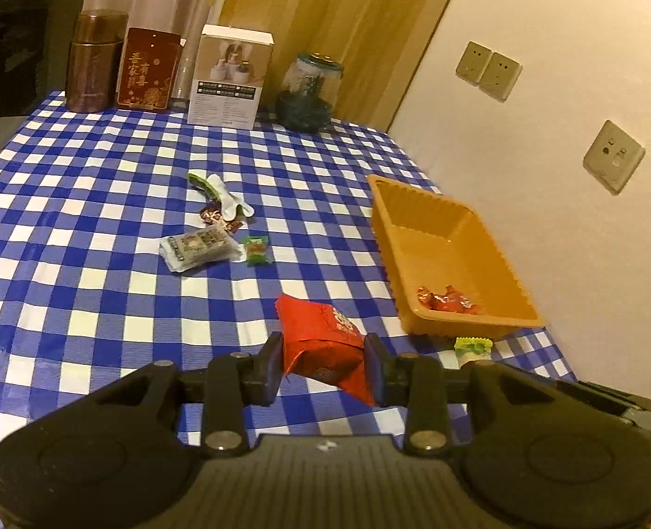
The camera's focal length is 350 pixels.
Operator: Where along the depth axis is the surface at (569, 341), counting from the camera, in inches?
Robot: 17.7 inches
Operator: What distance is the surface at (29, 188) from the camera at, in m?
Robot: 0.328 meters
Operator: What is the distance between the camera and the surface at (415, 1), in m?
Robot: 0.634 meters
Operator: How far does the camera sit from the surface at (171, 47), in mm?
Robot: 494 millimeters
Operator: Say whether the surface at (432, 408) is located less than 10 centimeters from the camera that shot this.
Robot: yes
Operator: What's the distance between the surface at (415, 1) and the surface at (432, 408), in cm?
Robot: 88.6 centimeters
